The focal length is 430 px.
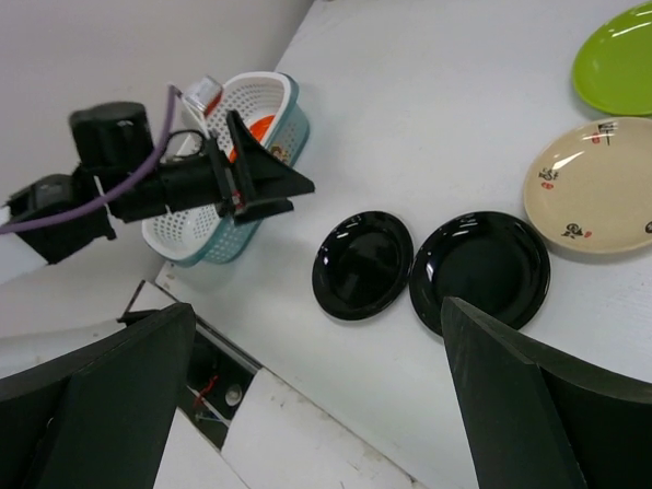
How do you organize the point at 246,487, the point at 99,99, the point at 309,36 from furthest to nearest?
1. the point at 309,36
2. the point at 99,99
3. the point at 246,487

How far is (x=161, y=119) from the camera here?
828 millimetres

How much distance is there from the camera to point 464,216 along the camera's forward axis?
488mm

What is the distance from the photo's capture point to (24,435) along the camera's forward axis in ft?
0.223

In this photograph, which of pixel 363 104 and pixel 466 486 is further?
pixel 363 104

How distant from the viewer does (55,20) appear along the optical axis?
2.242 feet

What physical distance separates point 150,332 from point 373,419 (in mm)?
403

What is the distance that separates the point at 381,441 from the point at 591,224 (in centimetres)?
30.6

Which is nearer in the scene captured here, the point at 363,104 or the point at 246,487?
the point at 246,487

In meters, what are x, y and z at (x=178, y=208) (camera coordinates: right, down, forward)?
(-0.159, -0.039, 0.470)

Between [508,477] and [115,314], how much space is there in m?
0.889

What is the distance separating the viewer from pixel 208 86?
19.43 inches

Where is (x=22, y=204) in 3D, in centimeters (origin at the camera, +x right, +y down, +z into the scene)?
(-28.4, -3.8, 40.5)

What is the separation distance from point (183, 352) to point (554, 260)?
396mm

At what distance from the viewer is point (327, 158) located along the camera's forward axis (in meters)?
0.697

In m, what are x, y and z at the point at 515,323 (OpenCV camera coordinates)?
(0.182, 0.075, 0.408)

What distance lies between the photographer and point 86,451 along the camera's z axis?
0.277 feet

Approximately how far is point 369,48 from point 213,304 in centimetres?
51.1

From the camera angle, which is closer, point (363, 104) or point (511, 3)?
point (511, 3)

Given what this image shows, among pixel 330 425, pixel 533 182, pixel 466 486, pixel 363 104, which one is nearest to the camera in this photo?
pixel 466 486

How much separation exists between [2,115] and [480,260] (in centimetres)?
72.1

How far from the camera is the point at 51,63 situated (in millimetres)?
691

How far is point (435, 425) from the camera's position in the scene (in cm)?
42.6
